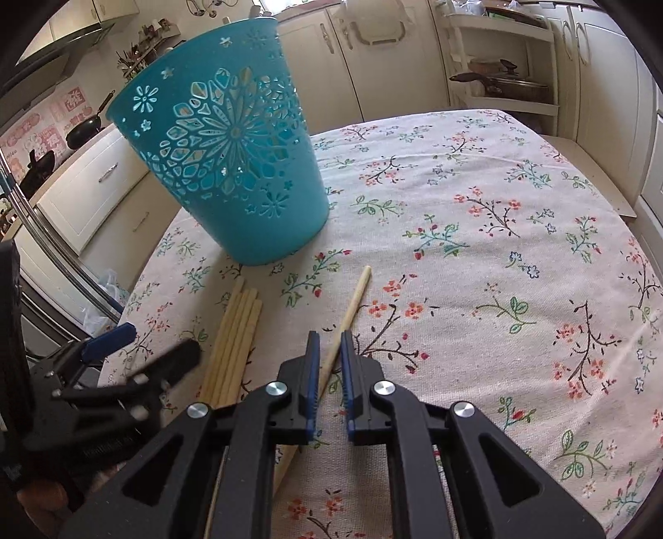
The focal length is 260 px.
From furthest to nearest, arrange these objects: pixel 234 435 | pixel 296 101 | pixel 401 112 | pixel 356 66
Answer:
pixel 401 112 → pixel 356 66 → pixel 296 101 → pixel 234 435

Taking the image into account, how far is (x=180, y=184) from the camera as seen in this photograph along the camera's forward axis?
4.86 inches

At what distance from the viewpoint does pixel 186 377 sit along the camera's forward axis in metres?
0.14

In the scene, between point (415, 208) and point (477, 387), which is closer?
point (477, 387)

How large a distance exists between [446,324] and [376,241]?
75mm

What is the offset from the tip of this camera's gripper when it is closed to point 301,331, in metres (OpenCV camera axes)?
(-0.019, -0.006, 0.013)

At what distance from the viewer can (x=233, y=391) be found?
12.7 centimetres

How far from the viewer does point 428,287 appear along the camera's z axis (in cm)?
13.5

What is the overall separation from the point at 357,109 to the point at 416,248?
3.210 feet

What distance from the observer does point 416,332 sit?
12.1cm

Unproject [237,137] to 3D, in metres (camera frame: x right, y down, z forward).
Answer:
(-0.050, -0.073, 0.111)

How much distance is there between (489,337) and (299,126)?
0.533 ft

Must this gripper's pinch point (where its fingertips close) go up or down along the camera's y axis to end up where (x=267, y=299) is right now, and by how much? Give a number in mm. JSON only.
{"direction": "up", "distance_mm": 22}

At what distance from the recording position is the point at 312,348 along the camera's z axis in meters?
0.11

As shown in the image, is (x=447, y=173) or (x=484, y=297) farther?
(x=447, y=173)

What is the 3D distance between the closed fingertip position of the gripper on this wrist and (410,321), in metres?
0.04

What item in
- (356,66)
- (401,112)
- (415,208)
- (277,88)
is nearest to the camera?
(277,88)

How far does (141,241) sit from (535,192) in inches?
57.65

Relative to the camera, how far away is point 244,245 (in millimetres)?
173

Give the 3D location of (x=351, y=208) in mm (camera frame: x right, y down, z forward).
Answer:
(15, -55, 199)

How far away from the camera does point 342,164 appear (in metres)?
0.25

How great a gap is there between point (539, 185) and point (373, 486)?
0.24m

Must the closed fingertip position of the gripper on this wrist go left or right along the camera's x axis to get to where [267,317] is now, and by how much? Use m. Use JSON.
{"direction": "left", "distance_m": 0.042}

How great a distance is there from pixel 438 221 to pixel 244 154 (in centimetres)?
13.1

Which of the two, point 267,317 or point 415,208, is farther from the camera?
point 415,208

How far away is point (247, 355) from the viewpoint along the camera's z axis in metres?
0.14

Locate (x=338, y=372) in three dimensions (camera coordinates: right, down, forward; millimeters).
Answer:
(3, 47, 121)
